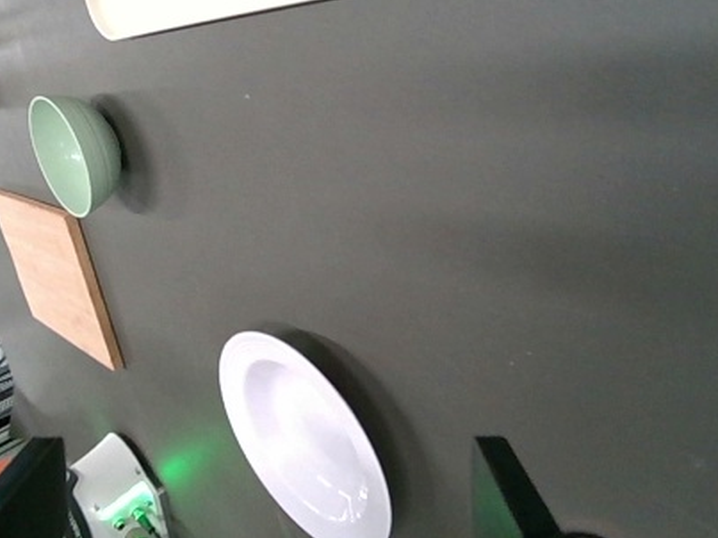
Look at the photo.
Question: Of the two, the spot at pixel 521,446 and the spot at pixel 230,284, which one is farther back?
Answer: the spot at pixel 230,284

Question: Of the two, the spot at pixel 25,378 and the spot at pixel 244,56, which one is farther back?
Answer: the spot at pixel 25,378

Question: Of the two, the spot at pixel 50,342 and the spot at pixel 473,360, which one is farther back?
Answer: the spot at pixel 50,342

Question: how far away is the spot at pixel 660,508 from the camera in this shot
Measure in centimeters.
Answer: 41.0 cm

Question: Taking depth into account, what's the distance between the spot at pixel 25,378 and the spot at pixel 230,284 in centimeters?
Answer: 103.9 cm

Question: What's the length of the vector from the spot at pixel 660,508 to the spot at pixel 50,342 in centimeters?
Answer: 108.2 cm

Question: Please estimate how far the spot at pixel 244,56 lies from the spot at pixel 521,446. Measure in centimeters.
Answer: 33.5 cm

